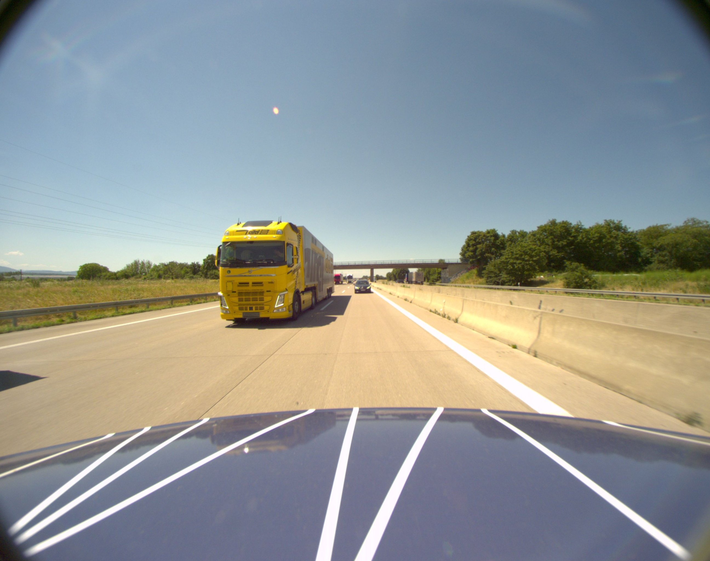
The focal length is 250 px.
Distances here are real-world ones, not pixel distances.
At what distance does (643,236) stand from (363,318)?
7833 centimetres

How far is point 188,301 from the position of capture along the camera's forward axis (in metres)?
22.9

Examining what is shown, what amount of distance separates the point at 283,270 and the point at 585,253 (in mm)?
71455

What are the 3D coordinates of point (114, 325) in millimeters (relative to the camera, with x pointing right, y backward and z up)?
(-10553, -10879, -1812)

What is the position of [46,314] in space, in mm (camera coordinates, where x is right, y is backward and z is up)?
(-13004, -10453, -1317)

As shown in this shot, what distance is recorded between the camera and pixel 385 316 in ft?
34.9

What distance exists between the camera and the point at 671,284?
25013 millimetres

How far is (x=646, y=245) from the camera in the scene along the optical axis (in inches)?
2084

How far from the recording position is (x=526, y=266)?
42883 millimetres

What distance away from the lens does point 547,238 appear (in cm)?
6053

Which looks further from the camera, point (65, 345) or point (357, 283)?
point (357, 283)

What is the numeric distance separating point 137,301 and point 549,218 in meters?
76.4

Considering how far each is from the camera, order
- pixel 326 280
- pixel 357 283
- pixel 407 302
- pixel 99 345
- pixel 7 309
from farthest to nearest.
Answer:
pixel 357 283
pixel 326 280
pixel 407 302
pixel 99 345
pixel 7 309

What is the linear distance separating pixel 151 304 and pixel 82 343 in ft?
31.6

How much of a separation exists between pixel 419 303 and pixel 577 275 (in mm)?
30931

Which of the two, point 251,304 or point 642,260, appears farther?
point 642,260

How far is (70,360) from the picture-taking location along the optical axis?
226 inches

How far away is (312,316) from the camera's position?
1158 cm

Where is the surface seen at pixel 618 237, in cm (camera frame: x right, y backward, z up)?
(5566, -5299, 982)

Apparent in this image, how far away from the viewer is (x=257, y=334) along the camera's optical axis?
26.1 ft

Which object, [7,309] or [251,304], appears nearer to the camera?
[7,309]

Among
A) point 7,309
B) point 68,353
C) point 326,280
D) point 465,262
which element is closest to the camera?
point 7,309

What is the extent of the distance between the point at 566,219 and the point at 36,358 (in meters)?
79.0
